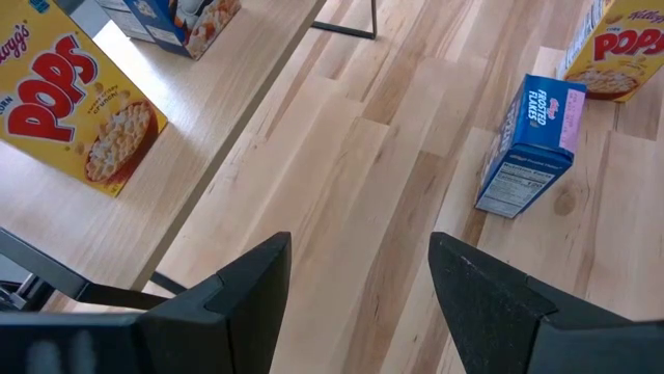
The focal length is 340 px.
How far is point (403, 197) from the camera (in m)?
0.363
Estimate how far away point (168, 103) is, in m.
0.270
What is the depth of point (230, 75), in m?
0.273
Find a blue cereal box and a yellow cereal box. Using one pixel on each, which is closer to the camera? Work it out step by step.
Blue cereal box: at (533, 145), depth ≈ 23.3 cm
Yellow cereal box: at (81, 119), depth ≈ 20.1 cm
Comparison: 20.1 < 23.3
Answer: yellow cereal box
